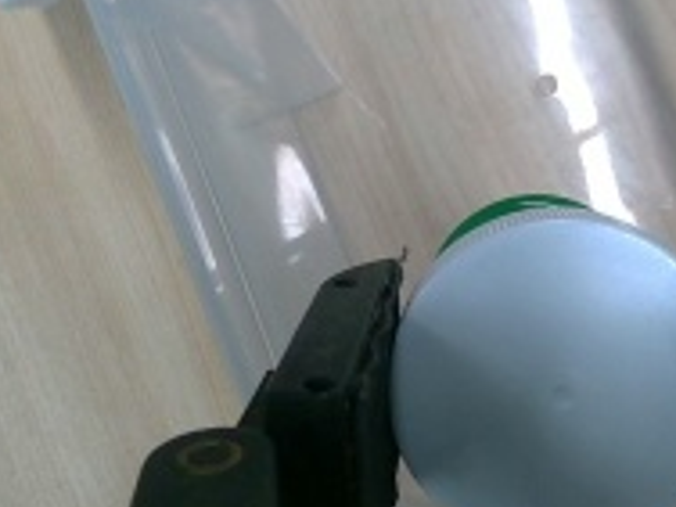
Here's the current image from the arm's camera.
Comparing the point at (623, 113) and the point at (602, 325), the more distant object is the point at (623, 113).
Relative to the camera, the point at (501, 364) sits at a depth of eight centimetres.
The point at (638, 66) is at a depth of twenty-one centimetres.
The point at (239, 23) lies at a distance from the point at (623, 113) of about eleven centimetres.
